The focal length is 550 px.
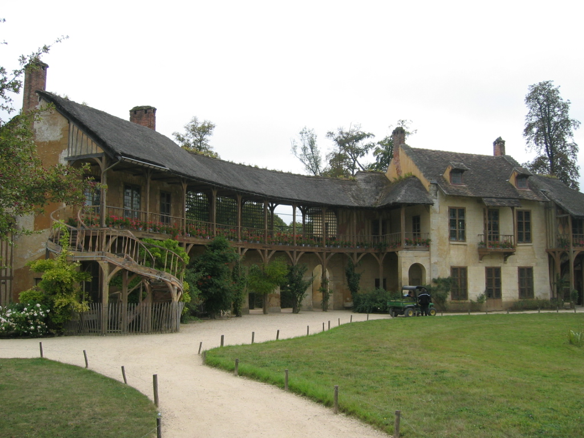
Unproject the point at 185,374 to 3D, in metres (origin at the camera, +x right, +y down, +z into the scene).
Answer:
(-2.35, 3.42, 12.13)

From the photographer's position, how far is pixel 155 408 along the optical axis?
30.3 feet

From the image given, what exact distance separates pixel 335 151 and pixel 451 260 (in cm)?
2098

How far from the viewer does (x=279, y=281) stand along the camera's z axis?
28.7 m

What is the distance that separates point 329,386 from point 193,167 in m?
17.1

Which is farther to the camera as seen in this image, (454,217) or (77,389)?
(454,217)

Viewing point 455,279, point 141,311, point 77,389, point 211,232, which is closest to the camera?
point 77,389

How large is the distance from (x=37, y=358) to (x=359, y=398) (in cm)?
824

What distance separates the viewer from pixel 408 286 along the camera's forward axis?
27.6 metres

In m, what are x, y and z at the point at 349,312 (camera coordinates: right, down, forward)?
(3.28, 5.34, 31.56)

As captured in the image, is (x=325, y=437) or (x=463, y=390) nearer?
(x=325, y=437)

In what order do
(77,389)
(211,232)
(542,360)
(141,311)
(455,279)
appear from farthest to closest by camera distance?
1. (455,279)
2. (211,232)
3. (141,311)
4. (542,360)
5. (77,389)

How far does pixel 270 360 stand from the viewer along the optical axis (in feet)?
44.3

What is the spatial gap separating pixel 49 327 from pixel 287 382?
10.8 meters

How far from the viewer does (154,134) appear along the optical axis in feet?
90.7

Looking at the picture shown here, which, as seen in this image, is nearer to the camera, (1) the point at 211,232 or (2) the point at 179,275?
(2) the point at 179,275

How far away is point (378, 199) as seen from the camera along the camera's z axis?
112 ft

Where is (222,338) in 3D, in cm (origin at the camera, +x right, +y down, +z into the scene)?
(-199, 340, 1566)

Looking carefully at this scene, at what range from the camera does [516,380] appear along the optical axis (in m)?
11.7

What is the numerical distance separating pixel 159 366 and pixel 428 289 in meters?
20.7

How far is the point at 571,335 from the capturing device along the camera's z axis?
1866 centimetres

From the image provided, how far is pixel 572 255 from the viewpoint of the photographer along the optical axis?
3278 cm

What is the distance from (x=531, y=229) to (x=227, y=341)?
77.6ft
